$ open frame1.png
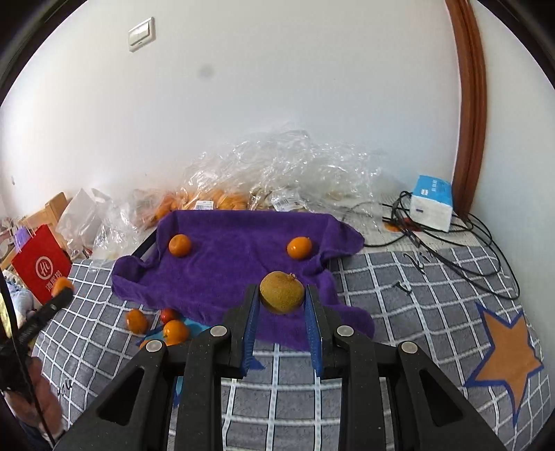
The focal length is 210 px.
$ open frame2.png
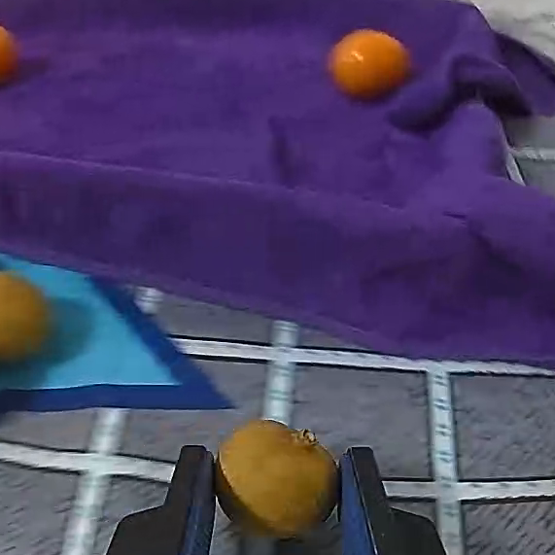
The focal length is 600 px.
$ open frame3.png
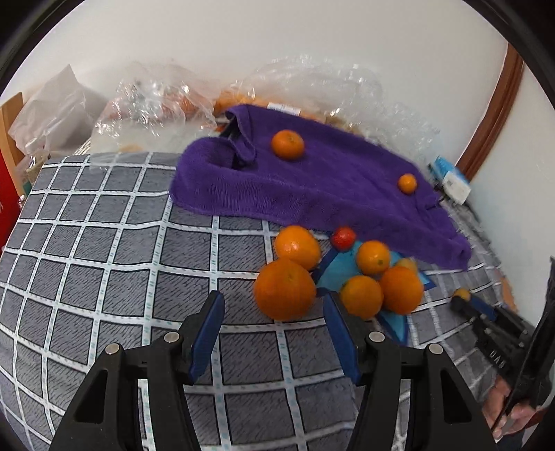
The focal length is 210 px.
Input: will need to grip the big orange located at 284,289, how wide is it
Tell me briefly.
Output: Close to 3.8 cm.
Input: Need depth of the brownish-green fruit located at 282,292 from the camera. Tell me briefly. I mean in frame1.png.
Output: 10.7 cm, roughly.
